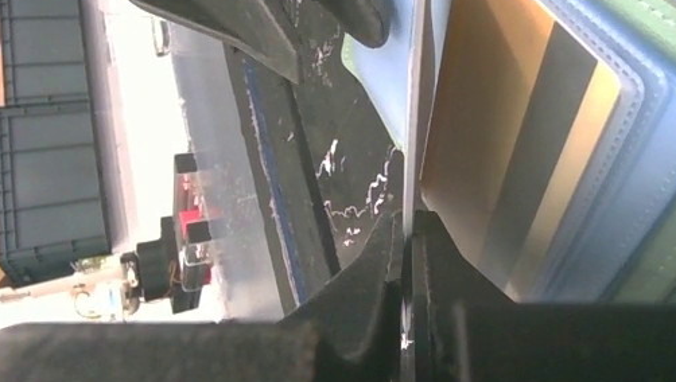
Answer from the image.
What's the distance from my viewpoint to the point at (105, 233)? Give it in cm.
229.2 cm
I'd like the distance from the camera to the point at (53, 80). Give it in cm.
250.1 cm
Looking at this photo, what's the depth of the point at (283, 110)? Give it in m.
0.384 m
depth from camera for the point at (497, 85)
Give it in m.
0.124 m
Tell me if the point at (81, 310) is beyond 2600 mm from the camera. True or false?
false
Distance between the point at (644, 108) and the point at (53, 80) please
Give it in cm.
272.4 cm
